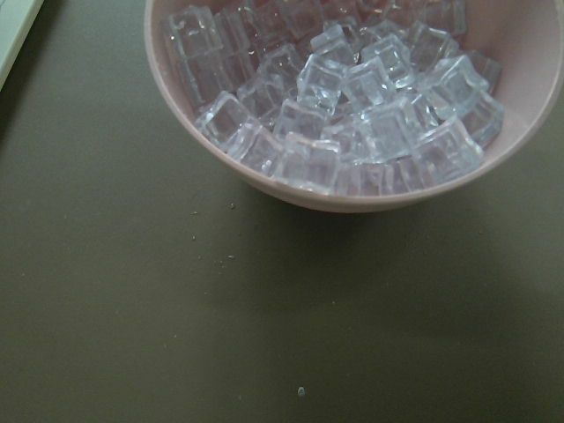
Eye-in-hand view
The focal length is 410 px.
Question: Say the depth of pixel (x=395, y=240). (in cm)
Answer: 26.4 centimeters

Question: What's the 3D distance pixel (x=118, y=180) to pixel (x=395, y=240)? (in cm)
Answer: 19.0 centimeters

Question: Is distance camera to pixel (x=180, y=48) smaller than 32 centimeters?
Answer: Yep

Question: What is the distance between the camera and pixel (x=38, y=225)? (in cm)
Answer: 27.2 centimeters

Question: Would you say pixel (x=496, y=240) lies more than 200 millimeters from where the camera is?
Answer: Yep

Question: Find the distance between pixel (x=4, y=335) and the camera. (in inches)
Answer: 9.9 inches

